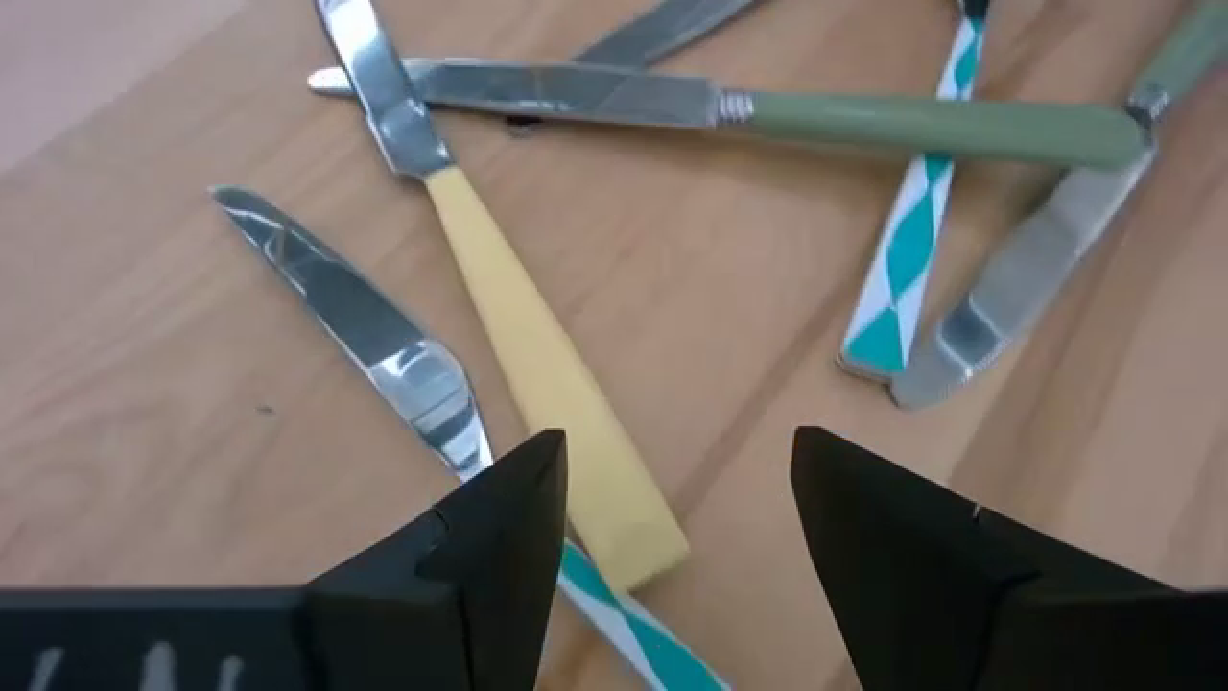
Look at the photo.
<question>How wide does the cream-yellow handle measure in millimetres? Roughly is fine. Just the number.</question>
<answer>17</answer>
<question>How far does the camera sit from the cream-yellow handle in millimetres? Roughly is fine. Just the number.</question>
<answer>128</answer>
<question>Find the depth of the knife blade @ (407, 363). Measure in millimetres. Roughly is fine. Just the number.</question>
<answer>143</answer>
